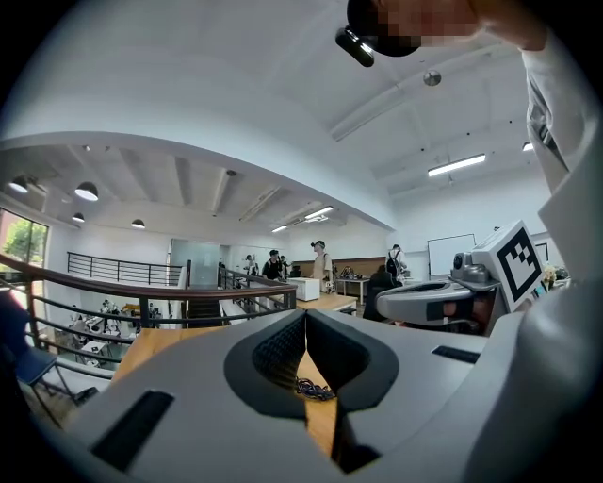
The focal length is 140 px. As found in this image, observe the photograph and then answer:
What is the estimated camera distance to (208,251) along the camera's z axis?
5.603 meters

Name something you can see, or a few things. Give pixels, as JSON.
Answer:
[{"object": "cord", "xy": [312, 387]}]

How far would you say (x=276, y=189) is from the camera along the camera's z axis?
3.856m

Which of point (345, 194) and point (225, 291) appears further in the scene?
point (345, 194)

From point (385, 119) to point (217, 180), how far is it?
4.272m

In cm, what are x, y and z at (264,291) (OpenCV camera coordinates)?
(-32.7, 45.4, 116.4)

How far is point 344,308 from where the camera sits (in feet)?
5.195

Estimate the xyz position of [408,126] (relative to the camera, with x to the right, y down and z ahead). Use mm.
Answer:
(1857, -1971, 1747)

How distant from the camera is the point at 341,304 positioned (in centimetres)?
156.0

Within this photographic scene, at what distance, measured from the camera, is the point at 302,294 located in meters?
1.675

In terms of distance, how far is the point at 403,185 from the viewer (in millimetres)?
3248

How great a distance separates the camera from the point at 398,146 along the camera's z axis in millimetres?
2232

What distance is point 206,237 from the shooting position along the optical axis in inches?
204.87

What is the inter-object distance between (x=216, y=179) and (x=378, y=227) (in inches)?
198.76

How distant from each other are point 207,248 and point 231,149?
5837mm

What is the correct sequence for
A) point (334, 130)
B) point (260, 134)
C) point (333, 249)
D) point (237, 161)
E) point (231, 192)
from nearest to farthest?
1. point (237, 161)
2. point (260, 134)
3. point (334, 130)
4. point (231, 192)
5. point (333, 249)

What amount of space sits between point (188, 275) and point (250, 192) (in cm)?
399.6

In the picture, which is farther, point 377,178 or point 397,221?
point 397,221
